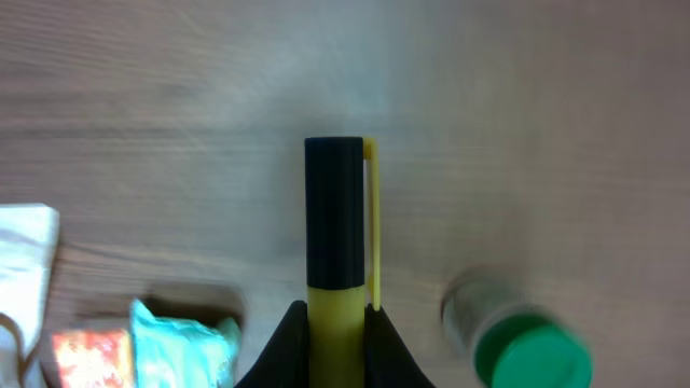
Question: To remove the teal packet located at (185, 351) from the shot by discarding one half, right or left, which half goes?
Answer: left

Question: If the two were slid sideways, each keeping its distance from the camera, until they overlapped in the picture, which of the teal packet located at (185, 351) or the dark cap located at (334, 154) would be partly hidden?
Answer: the teal packet

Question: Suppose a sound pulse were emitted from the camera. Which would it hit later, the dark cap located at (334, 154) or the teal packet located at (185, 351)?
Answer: the teal packet

